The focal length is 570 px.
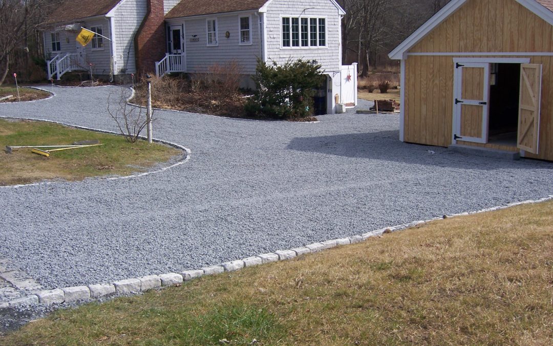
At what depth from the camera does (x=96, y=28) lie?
1216 inches

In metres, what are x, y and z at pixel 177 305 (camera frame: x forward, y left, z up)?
(5.18, 0.90, -1.21)

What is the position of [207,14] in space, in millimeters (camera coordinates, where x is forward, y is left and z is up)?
(27500, 3329, 7648)

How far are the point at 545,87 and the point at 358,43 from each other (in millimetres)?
40959

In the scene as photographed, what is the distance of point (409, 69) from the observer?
15.9 m

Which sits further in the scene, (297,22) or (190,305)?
(297,22)

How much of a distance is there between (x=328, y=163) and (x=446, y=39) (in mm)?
4829

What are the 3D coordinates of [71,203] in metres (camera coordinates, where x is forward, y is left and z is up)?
(9.41, 3.39, -0.51)

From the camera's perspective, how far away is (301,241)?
7414 mm

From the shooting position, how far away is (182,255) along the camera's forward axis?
22.5 ft

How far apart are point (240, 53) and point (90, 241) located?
792 inches

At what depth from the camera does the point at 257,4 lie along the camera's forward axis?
25188 millimetres

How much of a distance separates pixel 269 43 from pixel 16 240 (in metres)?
19.5

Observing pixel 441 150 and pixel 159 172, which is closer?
pixel 159 172

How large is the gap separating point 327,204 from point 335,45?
20.4m

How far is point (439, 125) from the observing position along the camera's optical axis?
1522 centimetres

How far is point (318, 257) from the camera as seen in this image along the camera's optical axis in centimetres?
654

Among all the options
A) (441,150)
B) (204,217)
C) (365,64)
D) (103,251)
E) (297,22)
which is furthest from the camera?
(365,64)

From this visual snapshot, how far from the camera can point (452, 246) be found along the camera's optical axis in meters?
6.20

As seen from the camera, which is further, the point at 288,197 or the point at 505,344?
the point at 288,197

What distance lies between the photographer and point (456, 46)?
14.5m

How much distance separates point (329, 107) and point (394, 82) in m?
15.3

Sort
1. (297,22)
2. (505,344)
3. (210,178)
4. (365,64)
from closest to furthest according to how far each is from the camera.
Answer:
1. (505,344)
2. (210,178)
3. (297,22)
4. (365,64)
